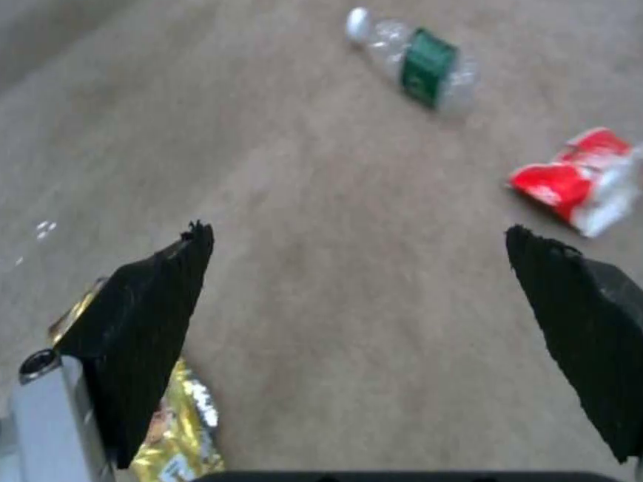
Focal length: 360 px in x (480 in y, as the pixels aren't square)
Prompt: How far away from the viewer does the surface at [559, 172] sit in cm? Digits only.
Response: 39.5

Prompt: What is the depth value of the red snack wrapper at [579, 178] in cm? Digits only.
Response: 38.7

Prompt: Tell me the distance from the viewpoint to the surface at [411, 46]. Use cm. Digits only.
Response: 44.0

Prompt: Does the surface at [148, 154] lie beyond 80 centimeters of the camera? (Y/N)
Response: N

